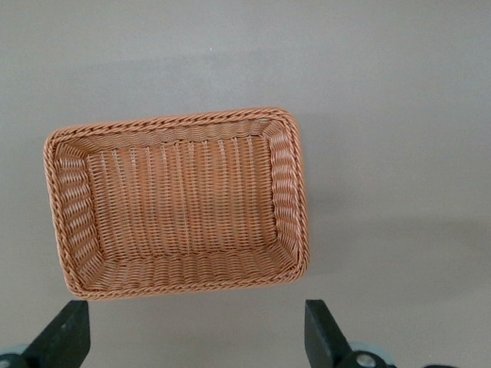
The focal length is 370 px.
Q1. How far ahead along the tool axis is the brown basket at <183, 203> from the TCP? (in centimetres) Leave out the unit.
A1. 38.8

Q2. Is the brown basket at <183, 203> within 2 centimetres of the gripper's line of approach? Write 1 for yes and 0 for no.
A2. 0

